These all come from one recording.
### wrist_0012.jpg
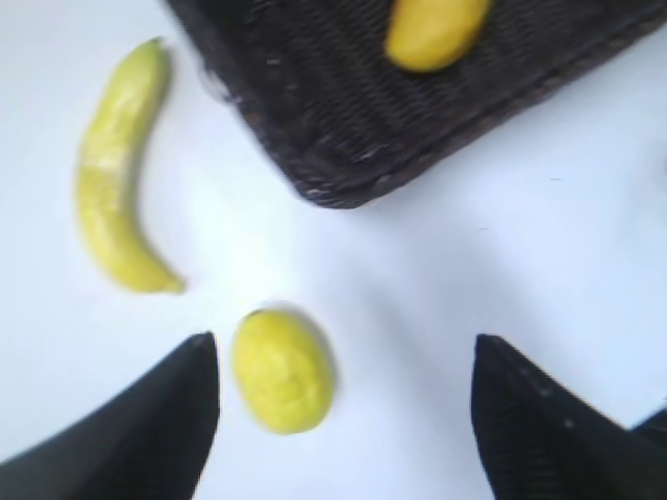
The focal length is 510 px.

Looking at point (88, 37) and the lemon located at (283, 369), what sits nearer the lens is the lemon located at (283, 369).
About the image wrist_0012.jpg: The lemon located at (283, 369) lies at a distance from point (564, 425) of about 10.7 in.
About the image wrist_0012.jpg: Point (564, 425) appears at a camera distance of 3.2 in.
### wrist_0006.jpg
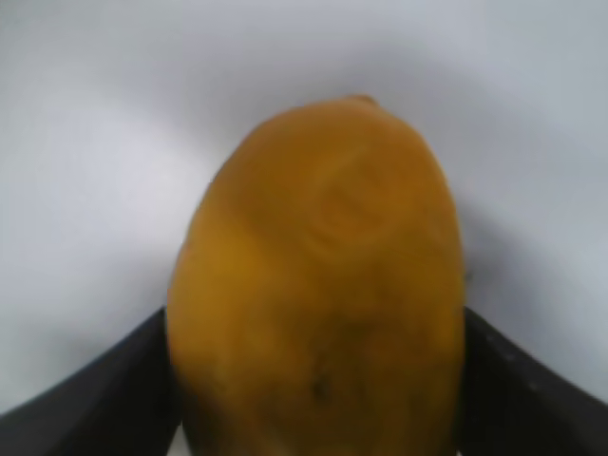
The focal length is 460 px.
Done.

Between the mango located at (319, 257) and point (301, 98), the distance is 2.4 in.
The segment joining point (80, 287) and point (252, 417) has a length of 3.0 in.
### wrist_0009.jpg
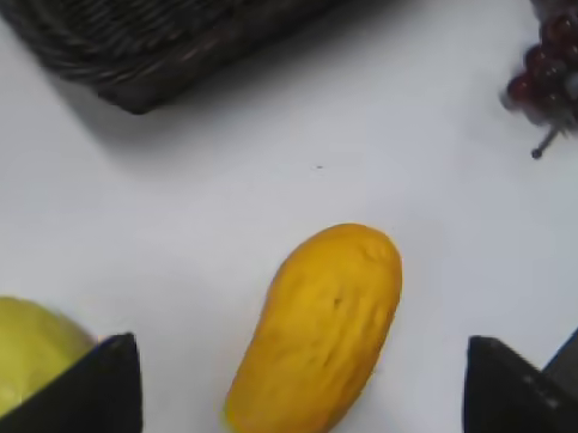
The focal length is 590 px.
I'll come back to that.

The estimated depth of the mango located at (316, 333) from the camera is 9.8 in.
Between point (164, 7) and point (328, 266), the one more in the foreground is point (328, 266).
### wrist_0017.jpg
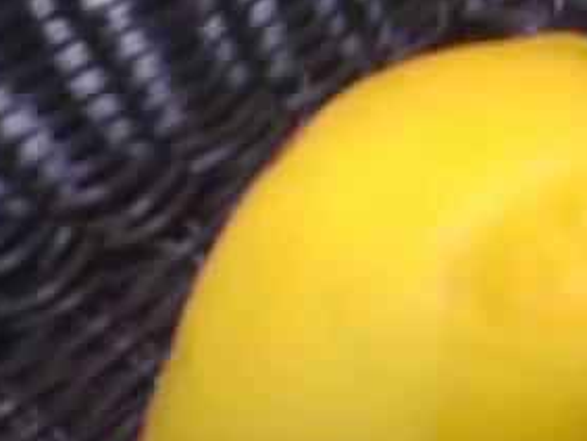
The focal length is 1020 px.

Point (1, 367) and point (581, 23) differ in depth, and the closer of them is point (1, 367).
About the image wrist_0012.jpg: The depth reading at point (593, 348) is 14.4 in.
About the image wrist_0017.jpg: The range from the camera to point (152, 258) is 9.5 in.
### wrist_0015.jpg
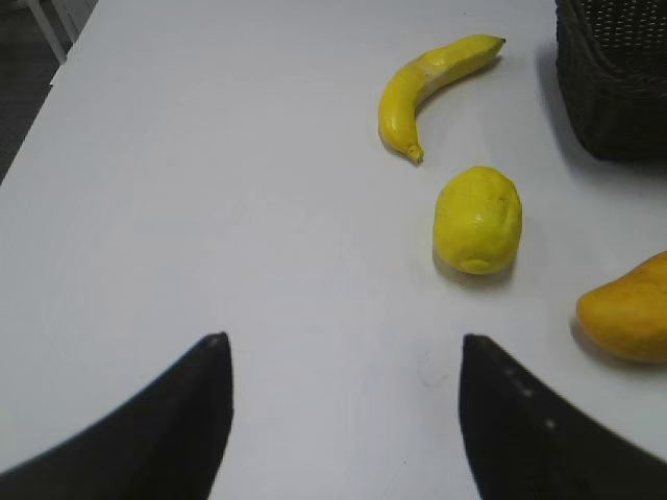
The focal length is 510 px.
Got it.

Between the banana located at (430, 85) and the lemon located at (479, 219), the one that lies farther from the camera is the banana.
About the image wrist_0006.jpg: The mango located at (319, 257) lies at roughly 3.2 in from the camera.
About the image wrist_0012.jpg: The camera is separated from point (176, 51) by 15.6 in.
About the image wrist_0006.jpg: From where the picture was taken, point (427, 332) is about 3.4 in away.
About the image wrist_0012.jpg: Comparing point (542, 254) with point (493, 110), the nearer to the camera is point (493, 110).
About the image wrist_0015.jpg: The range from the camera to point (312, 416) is 13.6 in.
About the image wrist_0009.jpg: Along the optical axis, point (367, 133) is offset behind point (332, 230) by 2.6 in.
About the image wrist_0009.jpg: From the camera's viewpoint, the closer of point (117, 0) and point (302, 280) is point (302, 280).
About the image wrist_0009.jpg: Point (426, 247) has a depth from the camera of 13.1 in.
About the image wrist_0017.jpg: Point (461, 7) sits 10.6 in from the camera.
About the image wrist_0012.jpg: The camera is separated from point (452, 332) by 14.7 in.
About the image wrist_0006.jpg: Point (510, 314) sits 5.4 in from the camera.
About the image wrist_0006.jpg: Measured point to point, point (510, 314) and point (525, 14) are 3.3 in apart.
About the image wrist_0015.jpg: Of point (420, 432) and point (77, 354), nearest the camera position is point (420, 432).
